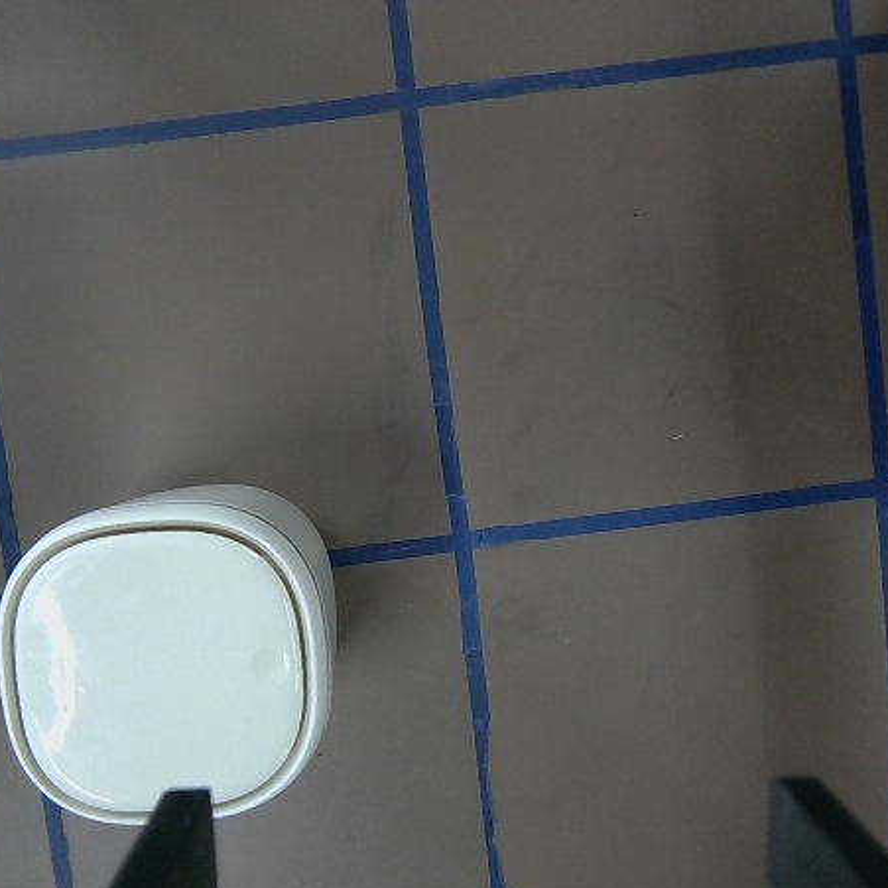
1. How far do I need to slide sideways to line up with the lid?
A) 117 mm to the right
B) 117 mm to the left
B) 117 mm to the left
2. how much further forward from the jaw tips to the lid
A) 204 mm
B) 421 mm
A) 204 mm
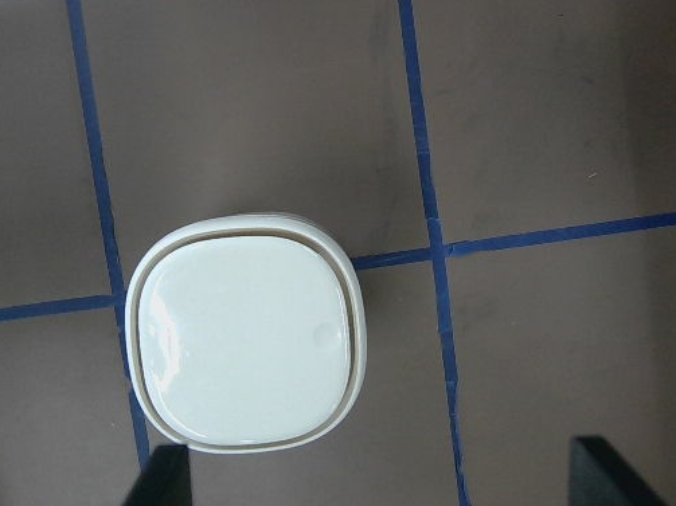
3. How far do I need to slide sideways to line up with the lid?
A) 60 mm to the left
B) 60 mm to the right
A) 60 mm to the left
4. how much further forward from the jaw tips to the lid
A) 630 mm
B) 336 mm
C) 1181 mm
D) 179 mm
D) 179 mm
